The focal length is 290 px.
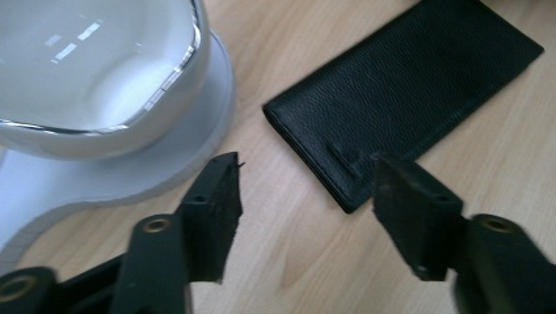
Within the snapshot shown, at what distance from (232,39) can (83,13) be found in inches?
4.13

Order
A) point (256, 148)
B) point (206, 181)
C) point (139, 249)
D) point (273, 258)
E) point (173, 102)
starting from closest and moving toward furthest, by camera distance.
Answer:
point (139, 249) → point (206, 181) → point (173, 102) → point (273, 258) → point (256, 148)

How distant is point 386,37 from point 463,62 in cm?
5.9

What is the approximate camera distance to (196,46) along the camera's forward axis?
0.148m

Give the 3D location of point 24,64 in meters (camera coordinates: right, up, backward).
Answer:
(-0.156, 0.057, -0.173)

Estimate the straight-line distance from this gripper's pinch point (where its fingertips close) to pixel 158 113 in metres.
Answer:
0.081

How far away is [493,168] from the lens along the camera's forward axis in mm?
190

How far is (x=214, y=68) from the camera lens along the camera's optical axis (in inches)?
8.42

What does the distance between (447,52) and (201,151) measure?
0.195 metres

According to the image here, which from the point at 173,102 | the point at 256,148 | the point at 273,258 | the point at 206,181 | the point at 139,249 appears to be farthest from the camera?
the point at 256,148

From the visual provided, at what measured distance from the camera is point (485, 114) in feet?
0.671

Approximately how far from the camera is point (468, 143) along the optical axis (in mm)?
197

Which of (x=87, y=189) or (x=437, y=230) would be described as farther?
(x=87, y=189)

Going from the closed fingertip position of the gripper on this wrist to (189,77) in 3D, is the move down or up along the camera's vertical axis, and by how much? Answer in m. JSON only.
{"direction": "up", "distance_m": 0.049}

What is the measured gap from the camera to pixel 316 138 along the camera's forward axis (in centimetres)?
19.0

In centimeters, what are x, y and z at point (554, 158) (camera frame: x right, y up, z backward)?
(18.6, -0.1, -19.1)

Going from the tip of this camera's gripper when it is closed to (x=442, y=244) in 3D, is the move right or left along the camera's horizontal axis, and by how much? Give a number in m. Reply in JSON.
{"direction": "right", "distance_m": 0.033}

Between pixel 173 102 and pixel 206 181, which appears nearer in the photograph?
pixel 206 181

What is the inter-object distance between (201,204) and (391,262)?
0.142 m

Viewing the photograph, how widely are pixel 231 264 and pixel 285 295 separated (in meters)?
0.037

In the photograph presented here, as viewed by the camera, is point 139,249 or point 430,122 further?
point 430,122

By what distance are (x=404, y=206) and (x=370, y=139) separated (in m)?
0.111

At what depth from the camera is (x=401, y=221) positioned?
85 millimetres

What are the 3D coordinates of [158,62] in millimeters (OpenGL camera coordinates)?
(-90, 71, -211)

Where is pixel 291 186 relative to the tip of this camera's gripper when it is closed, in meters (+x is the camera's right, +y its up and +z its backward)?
(-0.001, -0.012, -0.078)

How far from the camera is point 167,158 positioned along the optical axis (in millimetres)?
188

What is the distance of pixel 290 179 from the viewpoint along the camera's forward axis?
19.4cm
